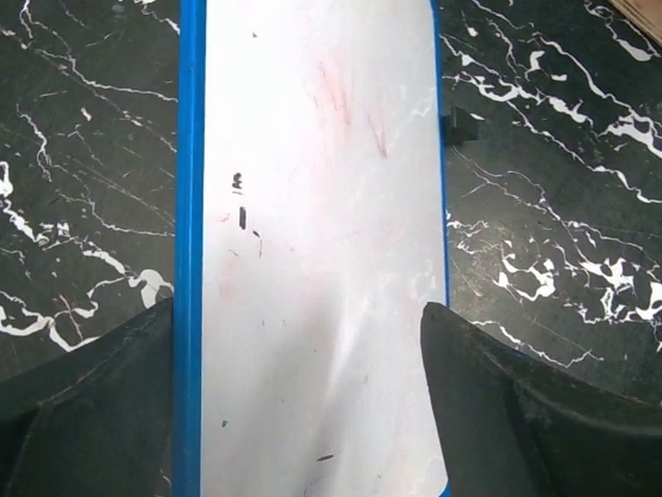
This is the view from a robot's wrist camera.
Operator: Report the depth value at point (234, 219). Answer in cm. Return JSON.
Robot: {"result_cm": 14.4}
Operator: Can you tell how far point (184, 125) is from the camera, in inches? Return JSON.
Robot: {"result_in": 5.3}
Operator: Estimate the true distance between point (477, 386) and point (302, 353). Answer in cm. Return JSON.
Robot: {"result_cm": 7.7}
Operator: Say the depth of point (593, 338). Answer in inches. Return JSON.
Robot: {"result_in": 13.5}
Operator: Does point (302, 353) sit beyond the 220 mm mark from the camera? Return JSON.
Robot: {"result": false}
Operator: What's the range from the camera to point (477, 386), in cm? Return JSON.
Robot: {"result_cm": 10.2}
